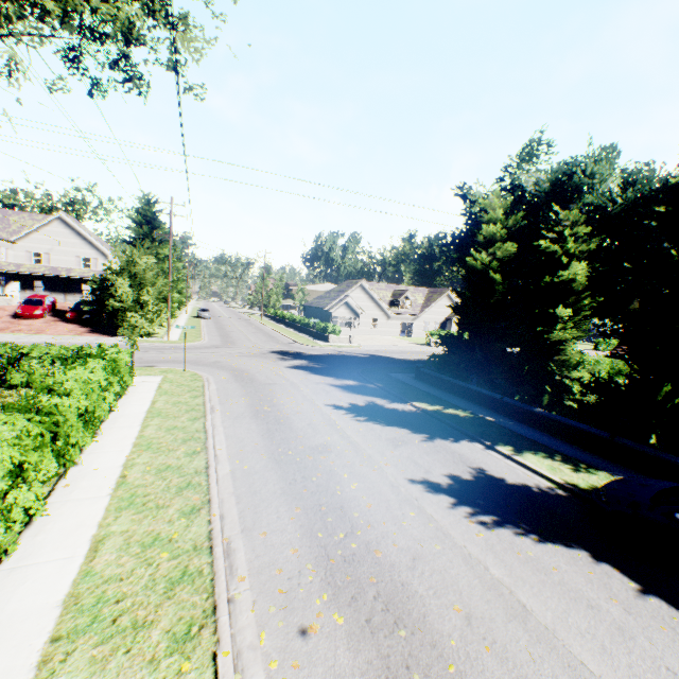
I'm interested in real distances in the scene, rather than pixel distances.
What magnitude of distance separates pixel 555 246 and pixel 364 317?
114ft

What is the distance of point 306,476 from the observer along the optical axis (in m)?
8.73

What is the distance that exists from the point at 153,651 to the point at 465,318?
60.6 ft

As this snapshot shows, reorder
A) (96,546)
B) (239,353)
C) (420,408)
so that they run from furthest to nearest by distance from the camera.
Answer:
(239,353), (420,408), (96,546)

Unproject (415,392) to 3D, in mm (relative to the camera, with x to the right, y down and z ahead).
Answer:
(4011, 2777, 17953)

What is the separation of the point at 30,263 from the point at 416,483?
53867mm

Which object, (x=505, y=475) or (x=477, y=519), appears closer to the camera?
(x=477, y=519)

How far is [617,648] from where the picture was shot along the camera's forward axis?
4789 mm

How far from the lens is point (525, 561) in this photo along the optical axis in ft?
20.8

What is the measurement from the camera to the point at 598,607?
17.9ft

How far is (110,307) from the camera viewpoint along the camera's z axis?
1622cm

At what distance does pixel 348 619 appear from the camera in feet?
16.1

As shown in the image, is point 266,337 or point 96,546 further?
point 266,337

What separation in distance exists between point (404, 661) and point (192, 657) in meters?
2.66

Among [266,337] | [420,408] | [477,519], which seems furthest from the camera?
[266,337]

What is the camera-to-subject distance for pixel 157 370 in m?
18.0

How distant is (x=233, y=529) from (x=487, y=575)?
4700 millimetres

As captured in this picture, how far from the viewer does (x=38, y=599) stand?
472 cm

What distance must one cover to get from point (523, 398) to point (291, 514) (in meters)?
11.5

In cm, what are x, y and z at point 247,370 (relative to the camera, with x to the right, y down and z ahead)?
(-543, 185, 2009)

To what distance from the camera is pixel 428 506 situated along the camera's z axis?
25.8ft

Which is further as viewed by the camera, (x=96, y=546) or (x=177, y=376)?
(x=177, y=376)

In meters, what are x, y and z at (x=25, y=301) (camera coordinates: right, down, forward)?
(-28.06, -3.37, 30.39)
